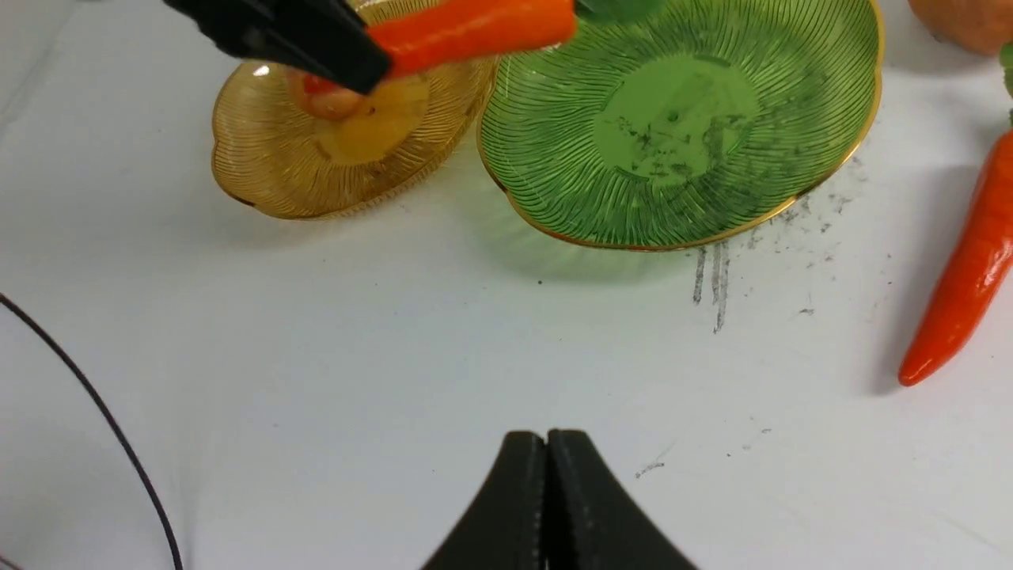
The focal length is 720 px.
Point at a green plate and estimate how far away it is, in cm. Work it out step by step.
Position in the image: (666, 125)
Endpoints: (479, 125), (870, 125)
Size in pixels = 870 - 479 = 391 px
Actual size ≈ 24.2 cm
Distance = focal length * actual size / size in pixels = 720 * 24.2 / 391 = 44.6 cm
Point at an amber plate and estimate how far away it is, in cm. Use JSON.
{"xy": [307, 167], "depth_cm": 59.0}
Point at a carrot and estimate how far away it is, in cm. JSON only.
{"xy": [979, 262], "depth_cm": 35.5}
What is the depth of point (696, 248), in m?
0.444
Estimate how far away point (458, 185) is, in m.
0.544
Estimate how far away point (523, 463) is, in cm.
10.1
